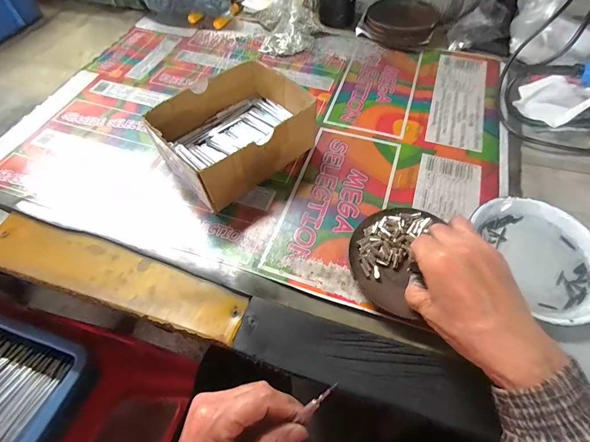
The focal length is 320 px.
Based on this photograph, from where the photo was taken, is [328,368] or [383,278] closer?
[328,368]

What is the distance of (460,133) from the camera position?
0.42 meters

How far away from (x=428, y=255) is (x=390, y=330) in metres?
0.09

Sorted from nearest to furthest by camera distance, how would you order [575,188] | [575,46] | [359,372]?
[359,372], [575,188], [575,46]

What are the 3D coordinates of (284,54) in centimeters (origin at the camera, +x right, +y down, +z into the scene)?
(-1.7, -27.4, 52.4)

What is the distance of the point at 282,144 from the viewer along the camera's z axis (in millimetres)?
361

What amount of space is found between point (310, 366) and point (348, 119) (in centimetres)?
31.9

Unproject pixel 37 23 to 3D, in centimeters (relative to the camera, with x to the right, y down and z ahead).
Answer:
(-46.5, -35.7, 58.8)

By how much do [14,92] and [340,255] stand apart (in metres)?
0.54

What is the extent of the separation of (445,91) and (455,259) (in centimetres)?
34.0

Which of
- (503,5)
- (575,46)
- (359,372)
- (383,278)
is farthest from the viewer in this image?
(503,5)

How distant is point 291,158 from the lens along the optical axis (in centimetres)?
39.0

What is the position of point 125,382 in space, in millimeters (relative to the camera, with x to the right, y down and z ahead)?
(-256, 244, 500)

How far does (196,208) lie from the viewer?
365 mm

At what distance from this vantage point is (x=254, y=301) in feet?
0.98

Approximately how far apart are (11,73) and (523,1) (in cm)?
78.3

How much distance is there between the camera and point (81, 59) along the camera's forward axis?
54.2 centimetres

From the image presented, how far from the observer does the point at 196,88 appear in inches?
15.06

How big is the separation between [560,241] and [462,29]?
38.1cm

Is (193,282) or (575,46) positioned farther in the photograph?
(575,46)

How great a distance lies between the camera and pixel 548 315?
0.29 m

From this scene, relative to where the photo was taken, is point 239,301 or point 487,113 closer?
point 239,301

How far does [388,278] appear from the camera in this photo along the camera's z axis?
307 millimetres
